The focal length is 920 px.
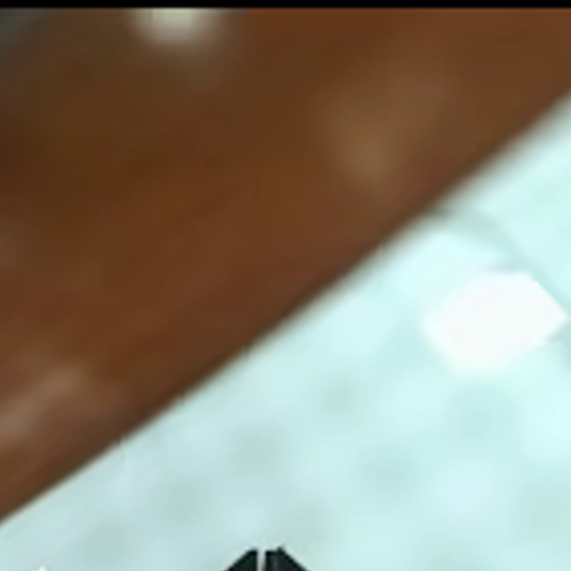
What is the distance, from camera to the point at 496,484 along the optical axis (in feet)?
1.93

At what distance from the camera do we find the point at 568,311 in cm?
63.2

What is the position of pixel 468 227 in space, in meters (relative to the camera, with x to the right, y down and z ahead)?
(0.136, -0.043, 0.701)

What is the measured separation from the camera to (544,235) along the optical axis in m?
0.67

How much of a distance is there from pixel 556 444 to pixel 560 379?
1.79 inches

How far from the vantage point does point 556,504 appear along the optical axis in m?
0.56

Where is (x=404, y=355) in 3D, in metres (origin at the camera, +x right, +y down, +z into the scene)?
(0.086, 0.051, 0.666)

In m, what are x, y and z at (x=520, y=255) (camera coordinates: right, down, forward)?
(0.167, -0.021, 0.670)

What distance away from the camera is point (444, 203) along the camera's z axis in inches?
28.27

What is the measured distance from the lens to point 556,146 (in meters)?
0.71

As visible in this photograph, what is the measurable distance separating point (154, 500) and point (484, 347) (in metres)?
0.26

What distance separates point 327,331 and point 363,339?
0.102 ft

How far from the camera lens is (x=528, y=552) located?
55.7 cm

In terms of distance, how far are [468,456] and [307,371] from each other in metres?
0.14

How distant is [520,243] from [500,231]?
20mm

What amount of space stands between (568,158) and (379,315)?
17.8 cm

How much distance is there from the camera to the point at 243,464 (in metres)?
0.67

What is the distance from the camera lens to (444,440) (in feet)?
2.03
